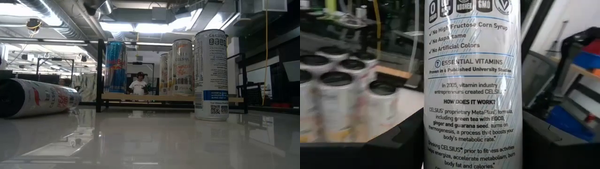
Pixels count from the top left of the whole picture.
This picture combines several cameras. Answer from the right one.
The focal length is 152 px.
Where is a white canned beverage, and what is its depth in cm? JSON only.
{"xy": [471, 93], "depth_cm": 6.9}
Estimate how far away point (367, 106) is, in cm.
28.4
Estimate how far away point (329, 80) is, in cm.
25.7
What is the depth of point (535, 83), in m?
1.09
